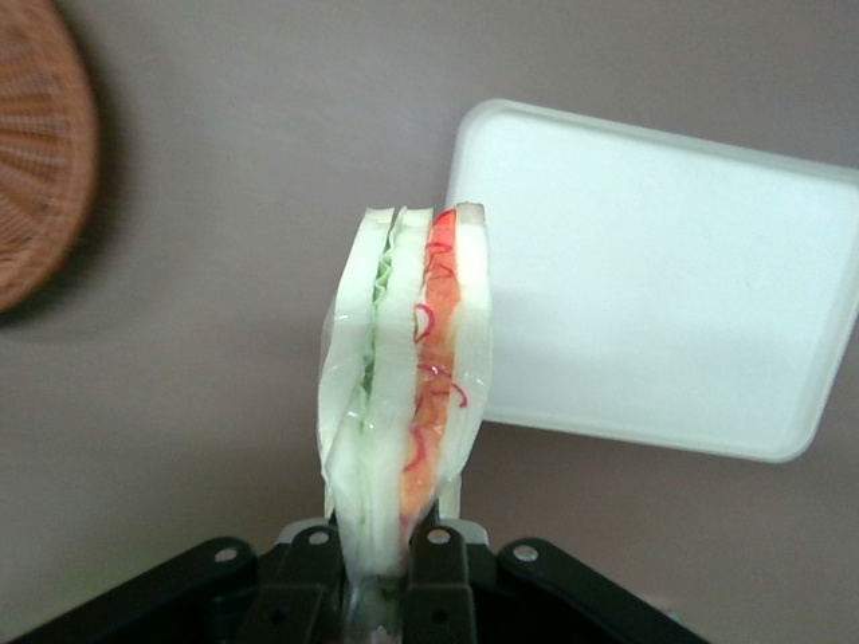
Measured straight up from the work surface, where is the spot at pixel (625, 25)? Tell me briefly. Its height is 0 millimeters.
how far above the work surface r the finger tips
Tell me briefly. The tips are 295 millimeters up.
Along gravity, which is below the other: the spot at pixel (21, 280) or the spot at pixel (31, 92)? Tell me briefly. It's the spot at pixel (31, 92).
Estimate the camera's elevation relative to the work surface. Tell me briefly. It's 444 millimeters up.
